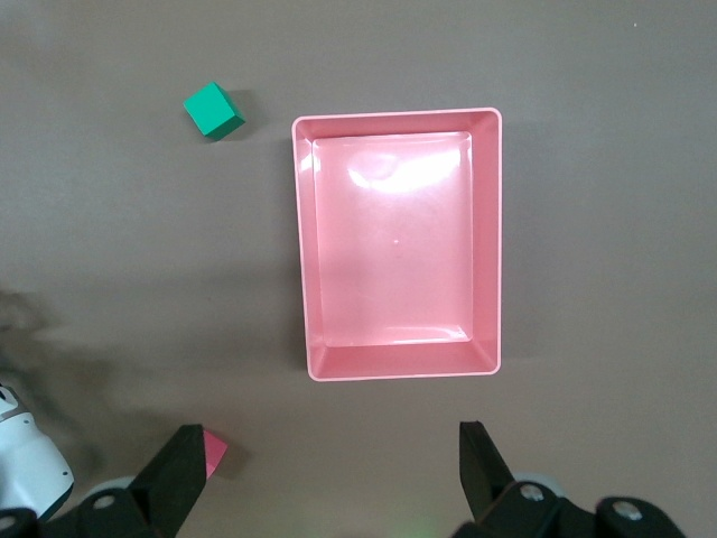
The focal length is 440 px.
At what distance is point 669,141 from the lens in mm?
589

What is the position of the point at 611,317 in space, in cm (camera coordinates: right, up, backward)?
(36.6, -6.9, -63.1)

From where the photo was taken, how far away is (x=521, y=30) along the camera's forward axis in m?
0.570

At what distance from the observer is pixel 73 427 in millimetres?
674

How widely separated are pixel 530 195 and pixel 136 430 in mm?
692

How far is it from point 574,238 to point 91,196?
2.267ft

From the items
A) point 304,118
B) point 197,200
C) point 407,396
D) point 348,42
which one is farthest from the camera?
point 407,396

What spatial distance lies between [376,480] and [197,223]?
0.478 m

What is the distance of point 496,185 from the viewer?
519 millimetres

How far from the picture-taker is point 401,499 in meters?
0.685

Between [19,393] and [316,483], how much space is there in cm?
48.1

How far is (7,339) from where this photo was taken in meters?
0.650

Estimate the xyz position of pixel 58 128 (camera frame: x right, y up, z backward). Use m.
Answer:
(-0.422, 0.199, -0.600)

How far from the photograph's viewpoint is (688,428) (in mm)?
657

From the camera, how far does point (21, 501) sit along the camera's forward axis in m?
0.476

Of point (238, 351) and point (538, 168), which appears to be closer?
point (538, 168)

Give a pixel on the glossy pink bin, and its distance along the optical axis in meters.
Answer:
(399, 241), 0.619 meters

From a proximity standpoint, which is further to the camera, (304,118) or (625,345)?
(625,345)
